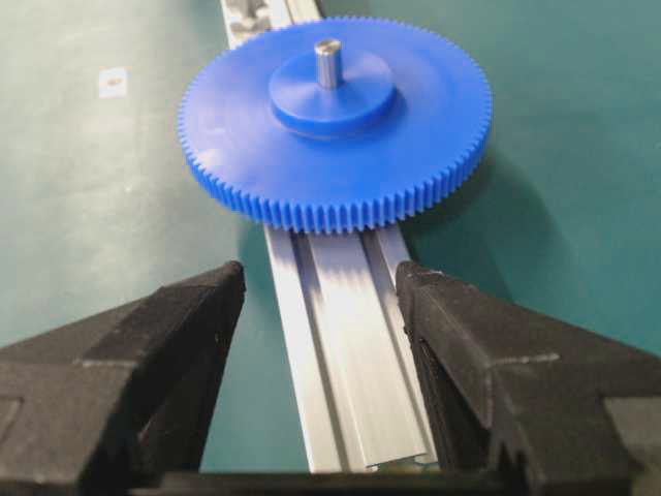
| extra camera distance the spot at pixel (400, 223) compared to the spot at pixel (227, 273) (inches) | 8 |
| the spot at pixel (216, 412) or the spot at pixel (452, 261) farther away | spot at pixel (452, 261) |
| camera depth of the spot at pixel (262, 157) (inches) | 12 |
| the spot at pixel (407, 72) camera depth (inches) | 13 |
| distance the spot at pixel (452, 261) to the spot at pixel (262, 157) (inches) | 4 |
